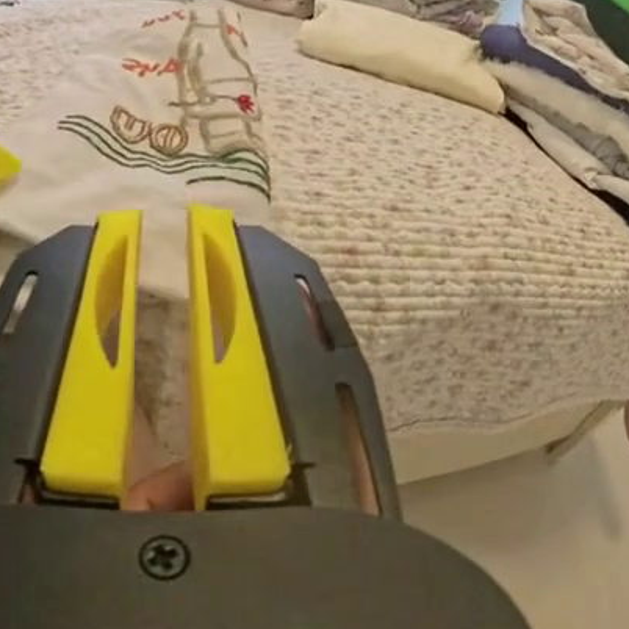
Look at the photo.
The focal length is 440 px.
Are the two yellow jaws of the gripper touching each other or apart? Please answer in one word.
Apart
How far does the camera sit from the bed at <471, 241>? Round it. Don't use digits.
fifteen inches
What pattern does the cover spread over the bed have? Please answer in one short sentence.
The cover has a pattern of small flowers.
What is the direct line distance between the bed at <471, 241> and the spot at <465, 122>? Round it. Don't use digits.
twelve inches
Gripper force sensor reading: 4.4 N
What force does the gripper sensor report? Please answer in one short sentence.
The gripper sensor reports a force of 4.4 N.
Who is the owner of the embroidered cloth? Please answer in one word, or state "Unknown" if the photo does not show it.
Unknown
